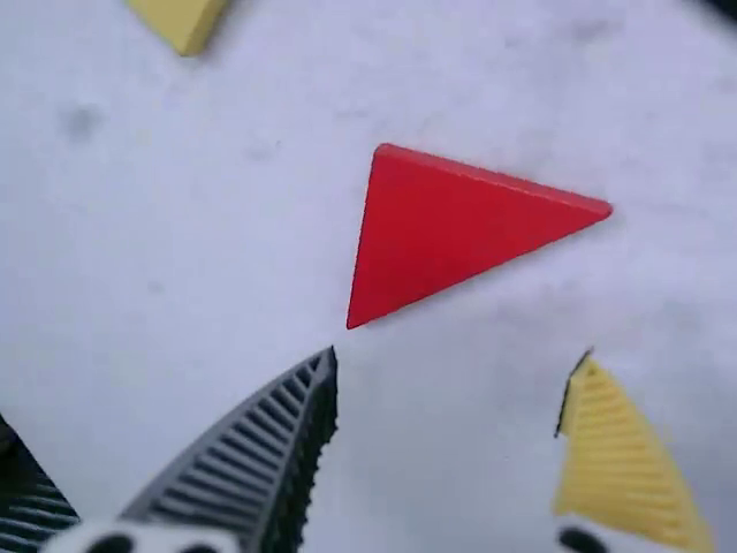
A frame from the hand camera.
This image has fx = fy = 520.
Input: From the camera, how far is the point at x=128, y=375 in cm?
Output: approximately 26.5 cm
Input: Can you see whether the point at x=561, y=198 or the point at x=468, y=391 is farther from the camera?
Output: the point at x=468, y=391
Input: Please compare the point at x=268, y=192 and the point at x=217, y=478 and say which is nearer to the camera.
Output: the point at x=217, y=478
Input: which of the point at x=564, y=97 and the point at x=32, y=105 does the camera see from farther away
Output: the point at x=32, y=105
